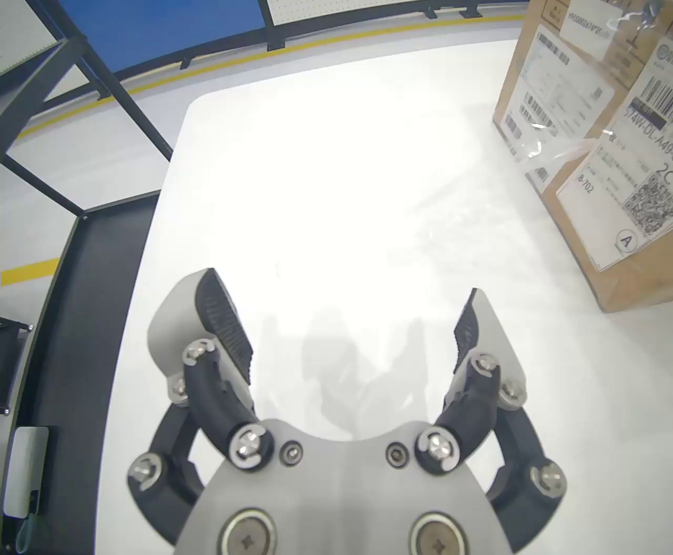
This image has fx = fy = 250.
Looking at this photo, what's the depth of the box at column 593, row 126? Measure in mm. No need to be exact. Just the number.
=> 150
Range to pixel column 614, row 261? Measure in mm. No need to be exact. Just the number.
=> 156
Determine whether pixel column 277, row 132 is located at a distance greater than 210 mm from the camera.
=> yes
